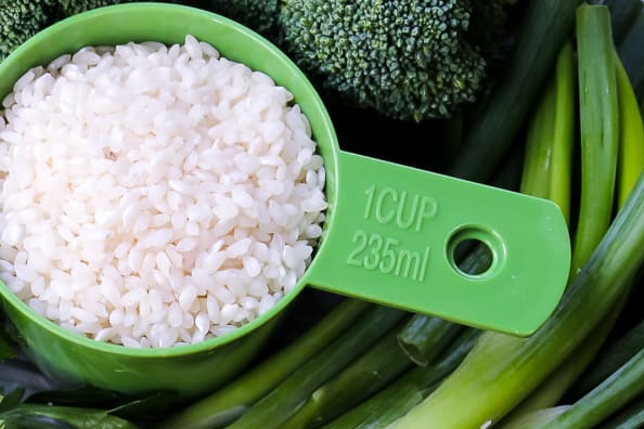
In the real world, the longest dimension of the measuring cup handle @ (434, 243) is about 5.6 centimetres.
Judging by eye, the measuring cup handle @ (434, 243) is 33.3 centimetres from the camera.
From the lens, the white rice @ (147, 193) is about 33.9 centimetres away.
The estimated width of the measuring cup handle @ (434, 243) is 3.1 centimetres.
A straight line from the white rice @ (147, 193) to the green measuring cup @ (351, 251) would be 4.8 centimetres long.
